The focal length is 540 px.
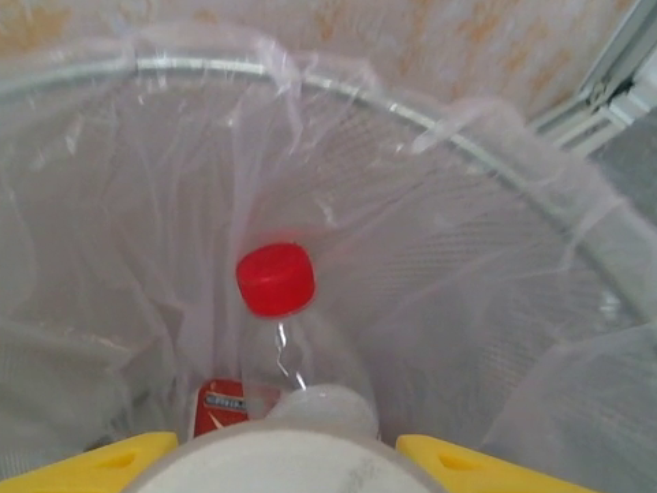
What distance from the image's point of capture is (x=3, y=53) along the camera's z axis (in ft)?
0.581

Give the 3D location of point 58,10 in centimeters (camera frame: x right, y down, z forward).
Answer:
(-9.3, -8.2, 17.9)

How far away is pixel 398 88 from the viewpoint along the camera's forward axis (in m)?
0.373

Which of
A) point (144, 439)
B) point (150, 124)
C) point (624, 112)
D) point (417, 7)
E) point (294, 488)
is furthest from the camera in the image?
point (624, 112)

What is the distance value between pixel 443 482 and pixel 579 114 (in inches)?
23.33

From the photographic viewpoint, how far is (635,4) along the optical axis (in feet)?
1.764

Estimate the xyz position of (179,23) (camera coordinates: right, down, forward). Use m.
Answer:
(-0.061, -0.091, 0.216)

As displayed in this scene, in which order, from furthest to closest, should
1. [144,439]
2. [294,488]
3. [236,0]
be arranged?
[236,0], [144,439], [294,488]

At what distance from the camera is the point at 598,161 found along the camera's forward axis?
0.527 metres

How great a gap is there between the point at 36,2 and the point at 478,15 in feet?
0.939

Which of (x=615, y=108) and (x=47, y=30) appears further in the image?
(x=615, y=108)

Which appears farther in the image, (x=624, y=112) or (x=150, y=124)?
(x=624, y=112)

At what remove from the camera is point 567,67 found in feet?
1.834

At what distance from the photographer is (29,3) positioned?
17.1cm

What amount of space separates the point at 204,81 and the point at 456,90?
1.041 ft

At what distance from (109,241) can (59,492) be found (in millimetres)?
158

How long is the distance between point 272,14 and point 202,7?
0.040 meters

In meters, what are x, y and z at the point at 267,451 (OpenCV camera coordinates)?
(-0.007, 0.024, 0.061)

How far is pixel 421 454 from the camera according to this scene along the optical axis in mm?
82

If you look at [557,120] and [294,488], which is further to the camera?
[557,120]

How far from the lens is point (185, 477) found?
0.060 m

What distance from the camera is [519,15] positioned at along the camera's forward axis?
1.332ft

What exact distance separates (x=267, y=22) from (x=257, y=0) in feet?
0.047
